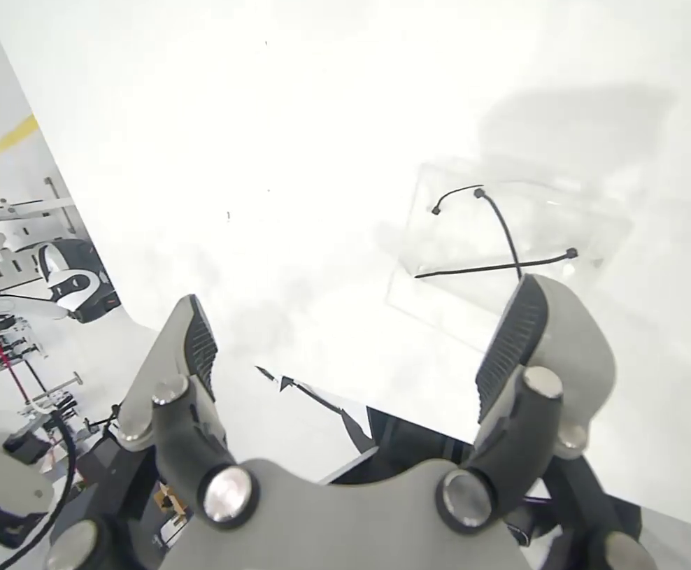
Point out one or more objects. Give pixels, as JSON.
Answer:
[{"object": "zip ties", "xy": [506, 231]}]

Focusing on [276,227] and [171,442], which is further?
[276,227]

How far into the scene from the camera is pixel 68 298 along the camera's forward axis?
2.35 m

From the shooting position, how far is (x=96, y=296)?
8.033 feet

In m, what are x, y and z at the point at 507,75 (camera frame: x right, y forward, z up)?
(0.083, 0.155, 0.107)

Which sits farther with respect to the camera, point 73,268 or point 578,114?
point 73,268

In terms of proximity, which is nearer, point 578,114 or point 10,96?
point 578,114

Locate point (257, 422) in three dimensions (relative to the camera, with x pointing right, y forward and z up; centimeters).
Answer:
(-61.9, 222.7, -96.4)

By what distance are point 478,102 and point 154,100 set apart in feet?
1.10

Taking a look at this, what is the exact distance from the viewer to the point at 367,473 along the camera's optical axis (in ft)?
2.29

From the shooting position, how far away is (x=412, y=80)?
0.18m

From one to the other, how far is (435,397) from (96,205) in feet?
2.02

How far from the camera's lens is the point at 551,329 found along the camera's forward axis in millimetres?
82

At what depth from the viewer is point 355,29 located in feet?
0.61

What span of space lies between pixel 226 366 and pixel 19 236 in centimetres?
224.3

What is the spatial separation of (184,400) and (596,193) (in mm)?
199

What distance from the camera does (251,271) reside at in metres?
0.36

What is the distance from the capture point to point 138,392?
0.286ft
